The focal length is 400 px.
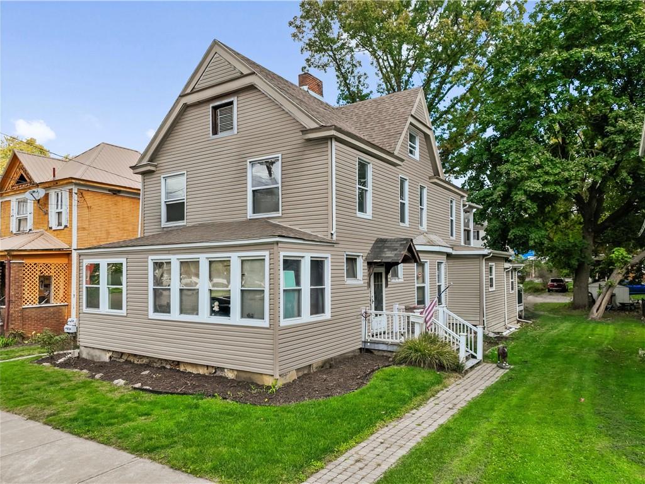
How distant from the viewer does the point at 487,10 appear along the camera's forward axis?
27.1 metres

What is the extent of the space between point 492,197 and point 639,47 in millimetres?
9710

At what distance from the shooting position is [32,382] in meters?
9.76

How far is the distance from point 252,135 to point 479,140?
1808cm

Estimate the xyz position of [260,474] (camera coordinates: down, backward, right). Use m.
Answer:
(2.98, -5.09, -0.80)

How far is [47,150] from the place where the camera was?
37.4 meters

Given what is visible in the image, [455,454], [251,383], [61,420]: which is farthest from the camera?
[251,383]

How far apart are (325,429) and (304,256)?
4133 millimetres

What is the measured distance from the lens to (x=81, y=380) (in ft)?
32.5

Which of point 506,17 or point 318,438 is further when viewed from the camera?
point 506,17

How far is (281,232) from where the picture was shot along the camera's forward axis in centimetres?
925

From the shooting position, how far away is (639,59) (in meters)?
19.6

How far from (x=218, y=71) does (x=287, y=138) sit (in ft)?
11.4

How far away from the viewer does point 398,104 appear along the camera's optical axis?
52.3 ft

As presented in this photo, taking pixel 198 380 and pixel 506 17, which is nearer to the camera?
pixel 198 380

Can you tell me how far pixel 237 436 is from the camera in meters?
6.12

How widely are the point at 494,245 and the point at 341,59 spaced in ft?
55.8

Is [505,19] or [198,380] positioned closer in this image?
[198,380]

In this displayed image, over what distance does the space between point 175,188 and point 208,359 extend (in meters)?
6.50

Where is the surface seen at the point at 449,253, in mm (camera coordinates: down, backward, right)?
(524, -17473, 5590)

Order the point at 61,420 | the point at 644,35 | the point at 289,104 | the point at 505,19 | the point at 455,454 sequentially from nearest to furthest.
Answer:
the point at 455,454
the point at 61,420
the point at 289,104
the point at 644,35
the point at 505,19

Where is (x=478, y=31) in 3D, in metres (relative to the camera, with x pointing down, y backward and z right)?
(-13.68, -25.87, 10.16)

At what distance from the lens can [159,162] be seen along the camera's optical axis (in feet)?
45.6
